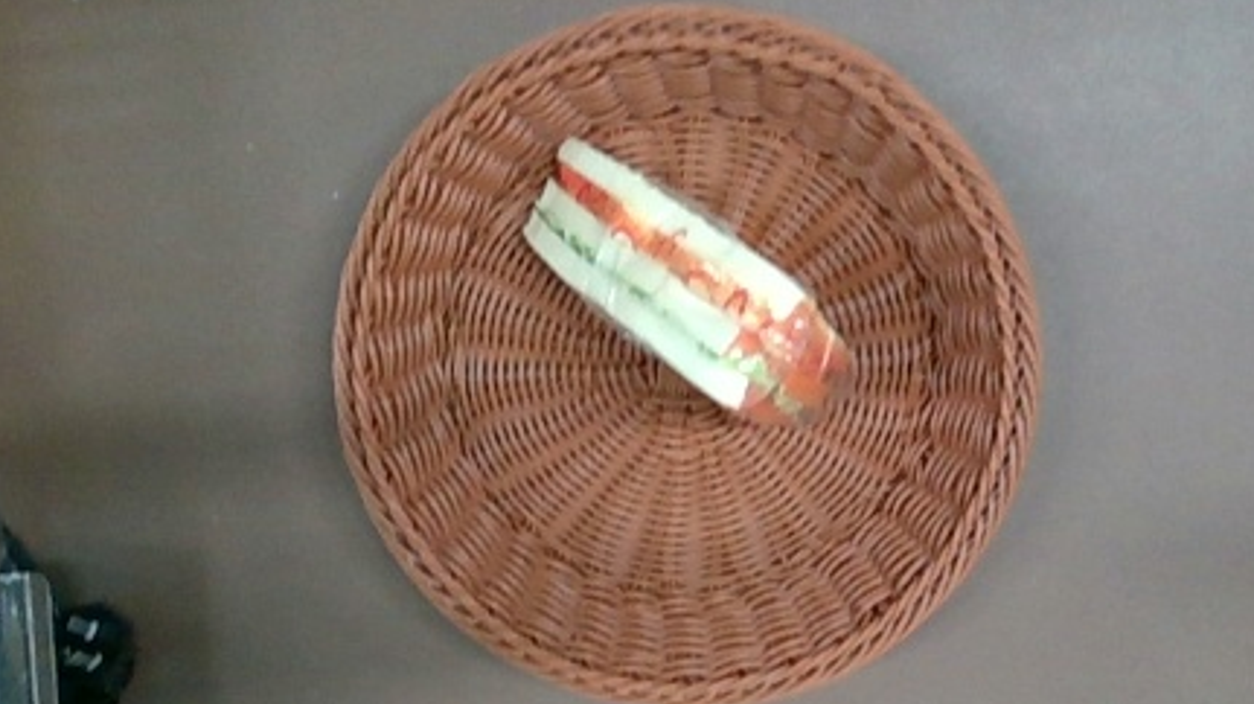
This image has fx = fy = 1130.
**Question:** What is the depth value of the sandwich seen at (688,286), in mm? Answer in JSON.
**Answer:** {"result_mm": 409}

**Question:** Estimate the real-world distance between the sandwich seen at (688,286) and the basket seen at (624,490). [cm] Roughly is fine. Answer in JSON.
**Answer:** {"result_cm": 14}

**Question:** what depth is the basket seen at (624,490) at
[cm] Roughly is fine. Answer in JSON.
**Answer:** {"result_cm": 52}

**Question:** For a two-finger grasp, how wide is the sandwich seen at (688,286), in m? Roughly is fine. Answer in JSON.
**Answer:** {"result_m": 0.05}

